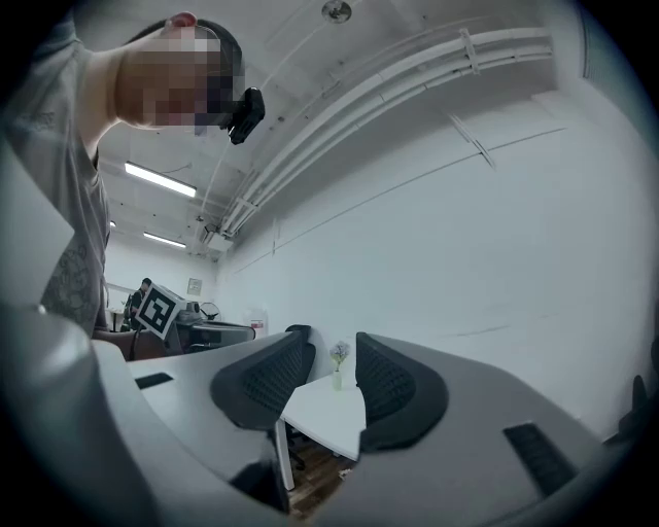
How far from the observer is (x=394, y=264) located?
3.195 feet

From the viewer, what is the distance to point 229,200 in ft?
8.63

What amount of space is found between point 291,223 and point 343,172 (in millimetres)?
866

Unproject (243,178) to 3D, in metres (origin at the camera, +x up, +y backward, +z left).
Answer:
(1.392, -2.285, 1.497)

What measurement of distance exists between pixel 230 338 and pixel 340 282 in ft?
3.41

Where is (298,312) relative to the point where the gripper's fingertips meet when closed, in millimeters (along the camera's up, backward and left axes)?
(-456, -1339, 312)

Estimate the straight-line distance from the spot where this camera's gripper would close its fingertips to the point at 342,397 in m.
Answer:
0.92

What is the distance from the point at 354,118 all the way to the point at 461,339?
1689 mm

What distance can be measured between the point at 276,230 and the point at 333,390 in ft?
6.47

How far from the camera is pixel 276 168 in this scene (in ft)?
5.07

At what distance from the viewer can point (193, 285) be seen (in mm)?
3605

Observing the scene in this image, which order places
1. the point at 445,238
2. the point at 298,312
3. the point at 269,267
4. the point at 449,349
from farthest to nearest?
the point at 269,267 > the point at 298,312 > the point at 445,238 > the point at 449,349

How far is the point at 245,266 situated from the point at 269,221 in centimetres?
94.2

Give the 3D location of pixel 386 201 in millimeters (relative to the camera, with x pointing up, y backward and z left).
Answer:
(451, -1118, -426)

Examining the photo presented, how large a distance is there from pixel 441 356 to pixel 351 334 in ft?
3.60

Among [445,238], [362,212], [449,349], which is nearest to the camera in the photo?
[449,349]

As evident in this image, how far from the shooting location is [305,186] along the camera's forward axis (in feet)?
6.35

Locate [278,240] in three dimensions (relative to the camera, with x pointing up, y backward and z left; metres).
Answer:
(0.260, -2.008, 0.700)

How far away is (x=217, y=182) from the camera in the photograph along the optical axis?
87.59 inches

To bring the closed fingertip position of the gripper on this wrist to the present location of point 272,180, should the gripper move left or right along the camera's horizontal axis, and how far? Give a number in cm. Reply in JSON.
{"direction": "left", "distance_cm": 66.5}

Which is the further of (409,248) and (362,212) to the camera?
(362,212)

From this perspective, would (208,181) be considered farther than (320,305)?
Yes

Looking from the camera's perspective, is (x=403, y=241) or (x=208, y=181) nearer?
(x=403, y=241)

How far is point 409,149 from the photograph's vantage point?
1.08 meters

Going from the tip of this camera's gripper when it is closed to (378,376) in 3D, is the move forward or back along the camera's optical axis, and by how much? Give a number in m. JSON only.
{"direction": "back", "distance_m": 0.027}

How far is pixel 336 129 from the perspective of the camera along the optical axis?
110.1 cm

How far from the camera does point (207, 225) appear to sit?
260.6 centimetres
